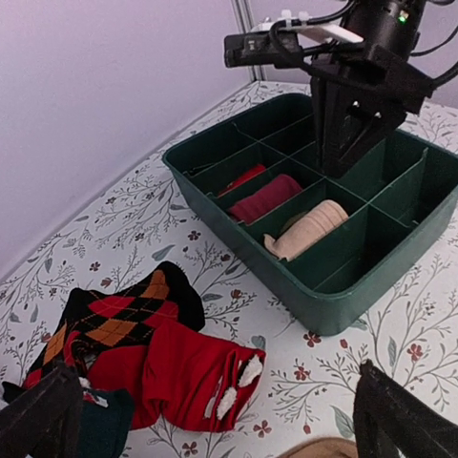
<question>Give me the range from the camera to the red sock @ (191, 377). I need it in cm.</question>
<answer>26.4</answer>
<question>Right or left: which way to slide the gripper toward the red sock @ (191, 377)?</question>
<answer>left</answer>
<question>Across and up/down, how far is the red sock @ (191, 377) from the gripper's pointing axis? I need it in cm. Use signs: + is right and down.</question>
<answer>-2.2, 14.8</answer>
